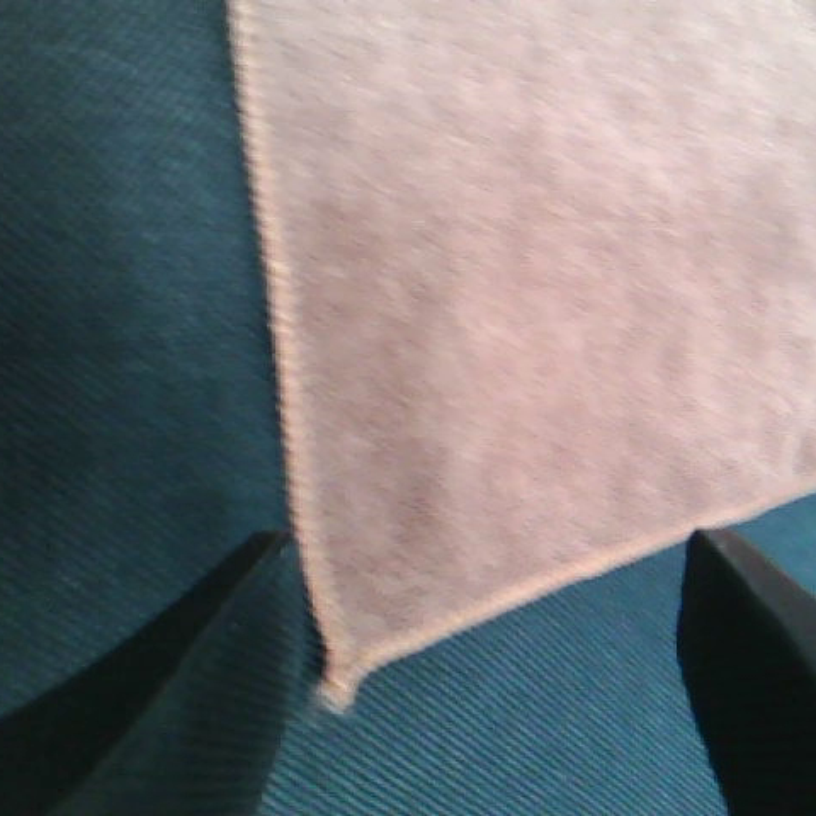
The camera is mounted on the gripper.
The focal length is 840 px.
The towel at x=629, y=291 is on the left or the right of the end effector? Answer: Right.
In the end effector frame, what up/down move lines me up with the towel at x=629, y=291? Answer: 0.6 inches up.
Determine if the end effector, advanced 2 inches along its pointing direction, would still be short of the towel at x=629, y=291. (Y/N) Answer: Y.
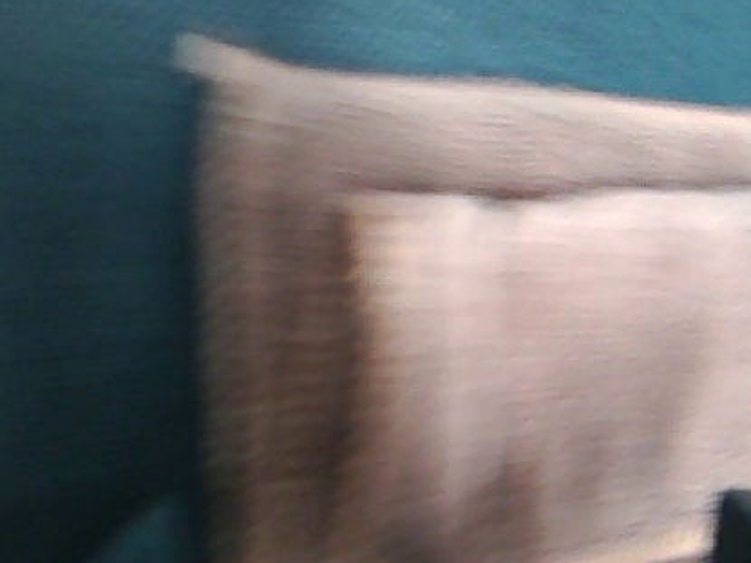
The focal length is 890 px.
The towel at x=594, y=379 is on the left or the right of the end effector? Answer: Right.
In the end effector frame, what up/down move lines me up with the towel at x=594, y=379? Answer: 0.5 inches up.
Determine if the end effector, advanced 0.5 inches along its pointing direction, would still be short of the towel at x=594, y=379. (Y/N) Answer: Y.
